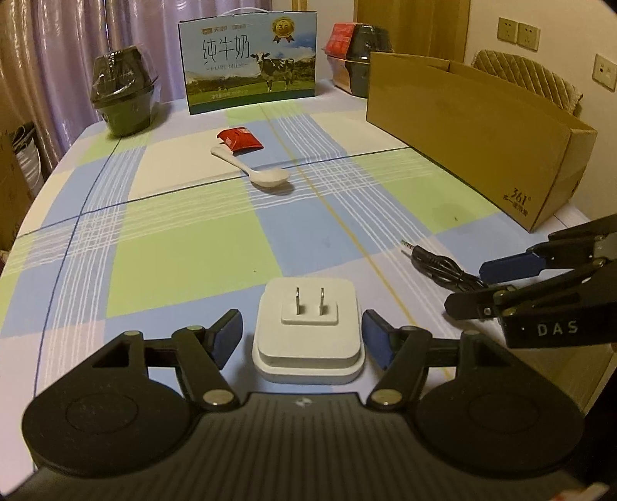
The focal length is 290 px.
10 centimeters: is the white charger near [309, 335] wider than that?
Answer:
No
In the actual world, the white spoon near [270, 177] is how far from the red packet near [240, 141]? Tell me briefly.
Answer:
Just about 10.4 centimeters.
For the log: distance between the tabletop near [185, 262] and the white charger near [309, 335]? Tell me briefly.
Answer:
Around 13.7 centimeters, point to point.
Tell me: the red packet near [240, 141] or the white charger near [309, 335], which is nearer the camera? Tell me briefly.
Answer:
The closer one is the white charger.
